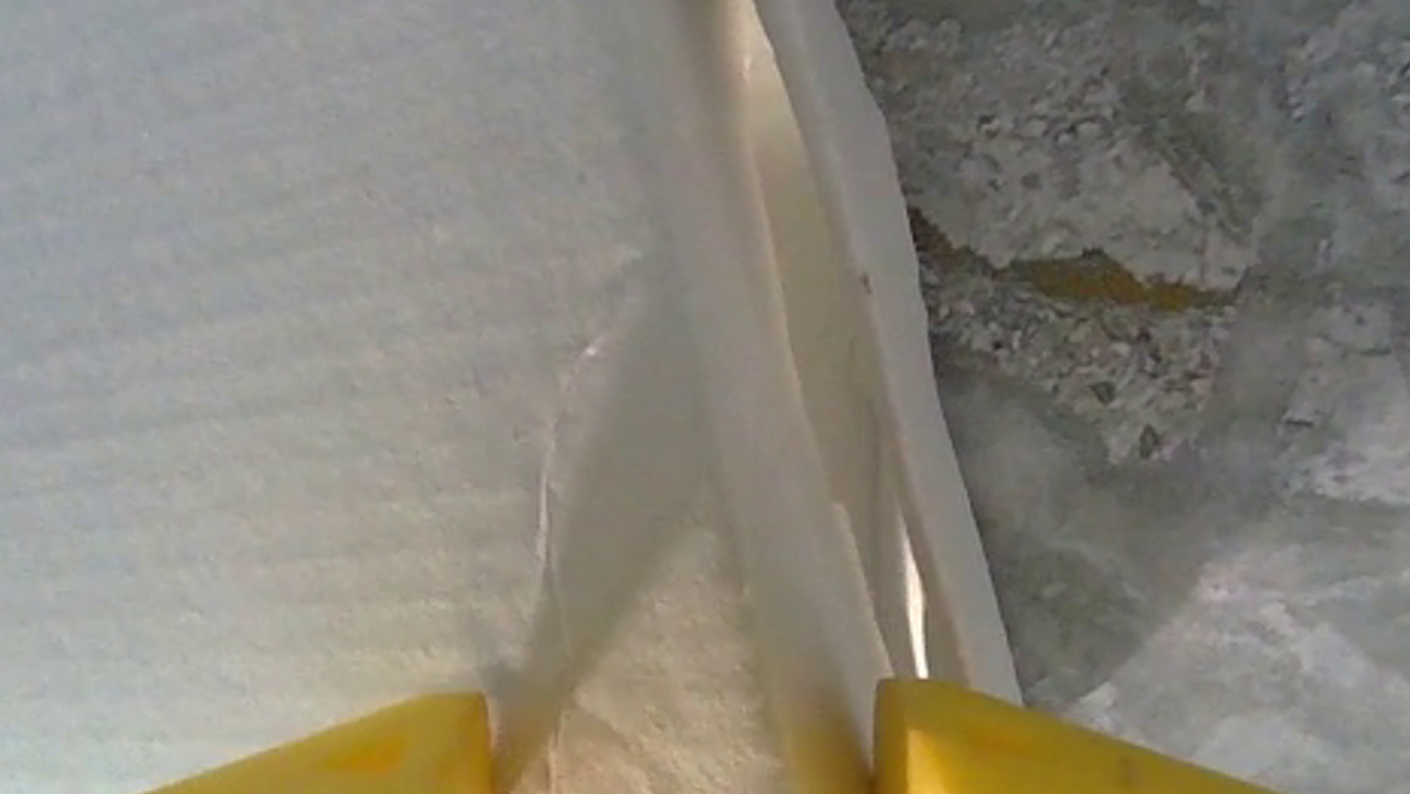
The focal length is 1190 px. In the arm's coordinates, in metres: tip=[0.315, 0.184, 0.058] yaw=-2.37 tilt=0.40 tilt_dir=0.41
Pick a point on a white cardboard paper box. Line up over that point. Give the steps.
White cardboard paper box: at (274, 201)
Going straight down, the gripper lands at: (749, 633)
Gap right in the image ≈ -0.051 m
Gap up in the image ≈ 0.035 m
Image right, in the arm's axes = (cos(yaw), sin(yaw)) = (cos(-2.37), sin(-2.37)) = (-0.717, -0.697)
Image up, in the arm's axes = (-sin(yaw), cos(yaw)) = (0.697, -0.717)
Move = gap right * image right + gap up * image up = -0.051 * (-0.717, -0.697) + 0.035 * (0.697, -0.717) = (0.061, 0.010) m
Target = tip + move = (0.315, 0.184) + (0.061, 0.010) = (0.376, 0.194) m
Distance to move = sqrt(0.061^2 + 0.010^2) = 0.062 m
Lined up before the move (within 0.02 m)? 0.062 >= 0.02, so no
